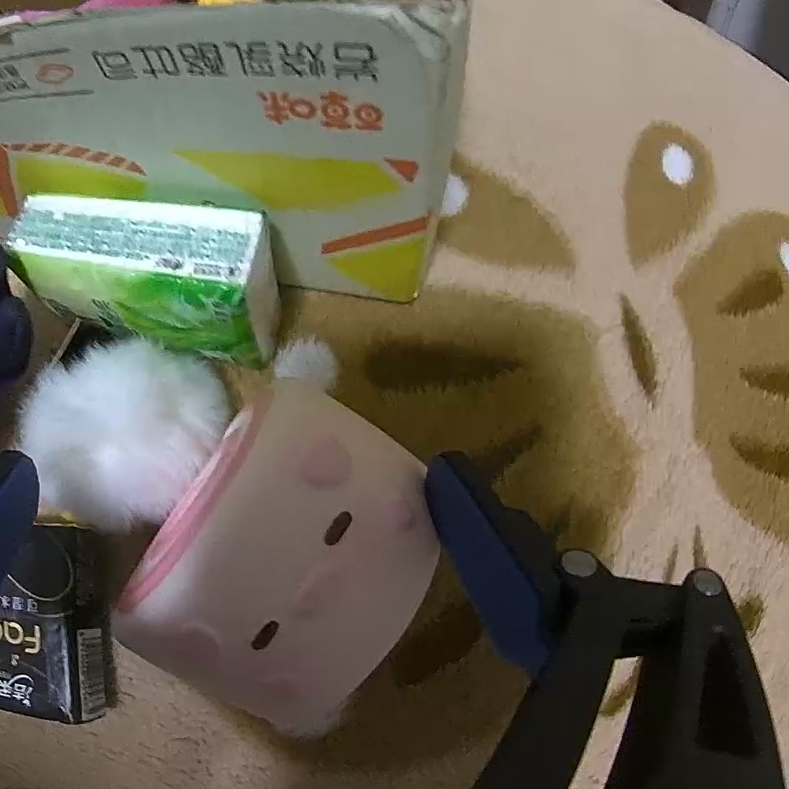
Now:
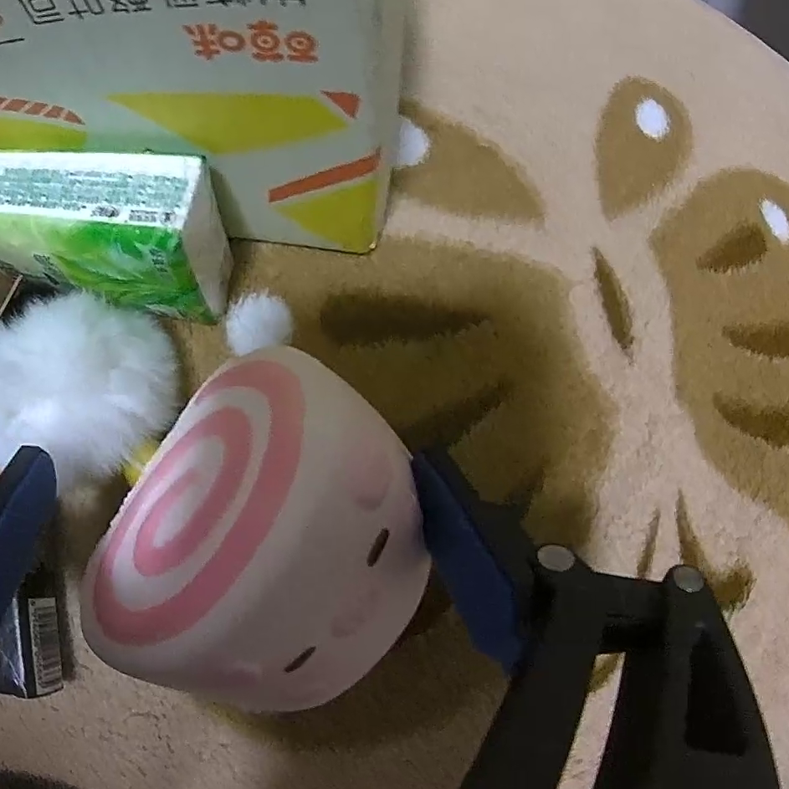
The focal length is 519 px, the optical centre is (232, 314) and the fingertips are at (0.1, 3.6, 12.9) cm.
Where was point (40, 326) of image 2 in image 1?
[101, 371]
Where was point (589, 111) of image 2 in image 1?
[618, 158]
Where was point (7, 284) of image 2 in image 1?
[64, 326]
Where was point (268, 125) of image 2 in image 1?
[332, 189]
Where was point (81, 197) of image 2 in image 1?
[144, 247]
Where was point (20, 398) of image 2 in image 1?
[81, 440]
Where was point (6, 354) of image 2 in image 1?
[67, 397]
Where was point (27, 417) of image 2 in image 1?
[87, 458]
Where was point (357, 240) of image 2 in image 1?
[401, 290]
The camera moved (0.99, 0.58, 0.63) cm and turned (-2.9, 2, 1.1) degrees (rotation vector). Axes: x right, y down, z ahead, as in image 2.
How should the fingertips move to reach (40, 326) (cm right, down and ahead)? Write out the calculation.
Match in image 1: (101, 371)
Lens distortion: too large to triangulate
Depth ≈ 12.6 cm
Right of the camera ≈ -4.9 cm
Down from the camera ≈ 0.3 cm
Offset = (right, down, depth) - fingertips = (-4.9, 0.3, 12.6) - (0.1, 3.6, 12.9) = (-5.0, -3.3, -0.3) cm
Between the fingers? no
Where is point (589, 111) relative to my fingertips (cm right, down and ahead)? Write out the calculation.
Match in image 1: (618, 158)
Lens distortion: too large to triangulate
Depth ≈ 16.4 cm
Right of the camera ≈ 14.7 cm
Down from the camera ≈ -8.4 cm
Offset = (right, down, depth) - fingertips = (14.7, -8.4, 16.4) - (0.1, 3.6, 12.9) = (14.6, -12.0, 3.5) cm
Between the fingers? no
